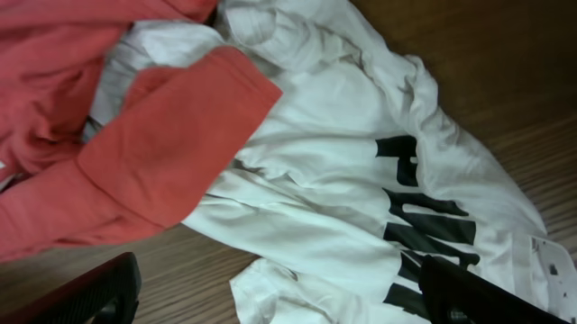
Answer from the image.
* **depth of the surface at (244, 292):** 26.0 cm
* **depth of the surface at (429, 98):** 21.4 cm
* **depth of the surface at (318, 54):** 21.9 cm
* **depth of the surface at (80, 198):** 20.6 cm
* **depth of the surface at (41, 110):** 21.0 cm
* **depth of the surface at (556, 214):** 26.5 cm
